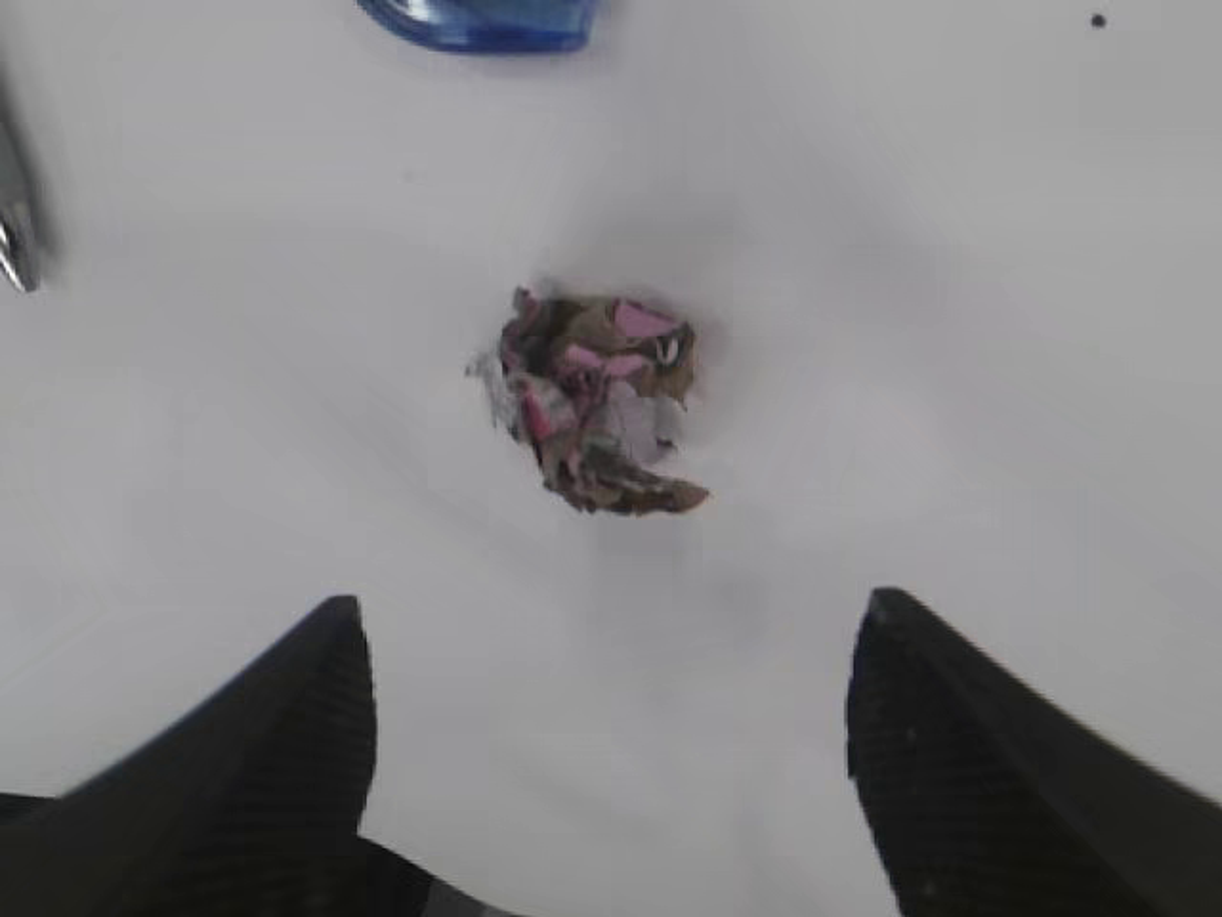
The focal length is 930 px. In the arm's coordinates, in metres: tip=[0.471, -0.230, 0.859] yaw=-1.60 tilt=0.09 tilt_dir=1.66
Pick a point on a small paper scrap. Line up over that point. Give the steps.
Small paper scrap: at (579, 373)
Spot straight below the gripper: (625, 458)
Error right in the image ≈ -0.008 m
Error up in the image ≈ 0.013 m
Image right, in the arm's axes = (cos(yaw), sin(yaw)) = (cos(-1.60), sin(-1.60)) = (-0.029, -1.000)
Image up, in the arm's axes = (-sin(yaw), cos(yaw)) = (1.000, -0.029)
Move = error right × image right + error up × image up = -0.008 × (-0.029, -1.000) + 0.013 × (1.000, -0.029) = (0.013, 0.008) m
Goal = tip + move = (0.471, -0.230) + (0.013, 0.008) = (0.484, -0.222) m
Length of the move = √(0.013² + 0.008²) = 0.015 m
Lined up before the move (within 0.02 m)? 0.015 < 0.02, so yes
